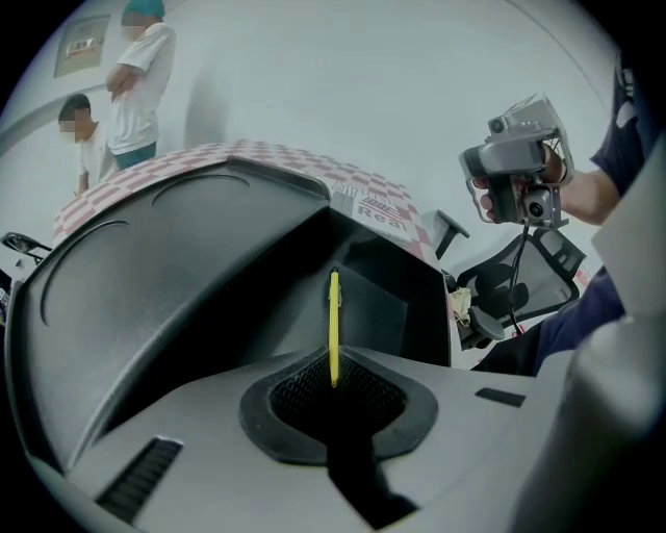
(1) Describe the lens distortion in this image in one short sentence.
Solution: The view has strong fisheye distortion, with curved lines and dark corners.
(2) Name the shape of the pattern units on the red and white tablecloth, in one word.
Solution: Square
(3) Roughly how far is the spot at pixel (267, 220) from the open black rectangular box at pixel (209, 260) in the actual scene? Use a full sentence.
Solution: The estimated distance from the open black rectangular box at pixel (209, 260) to the spot at pixel (267, 220) is 45 millimeters.
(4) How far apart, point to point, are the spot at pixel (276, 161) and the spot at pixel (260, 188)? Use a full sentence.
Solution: The actual distance between the spot at pixel (276, 161) and the spot at pixel (260, 188) is close to 426 millimeters.
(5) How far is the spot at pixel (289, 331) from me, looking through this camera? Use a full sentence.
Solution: The spot at pixel (289, 331) sits 120 millimeters from the camera.
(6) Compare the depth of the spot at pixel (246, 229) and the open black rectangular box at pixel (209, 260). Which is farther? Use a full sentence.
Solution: Of the spot at pixel (246, 229) and the open black rectangular box at pixel (209, 260), the more remote from the camera is the spot at pixel (246, 229).
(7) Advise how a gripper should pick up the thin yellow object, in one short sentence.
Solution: Close the jaws gently around its narrow sides, since it is thin and could slip or bend.
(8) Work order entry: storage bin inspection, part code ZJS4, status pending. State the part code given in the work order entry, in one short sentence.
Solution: The part code is ZJS4.
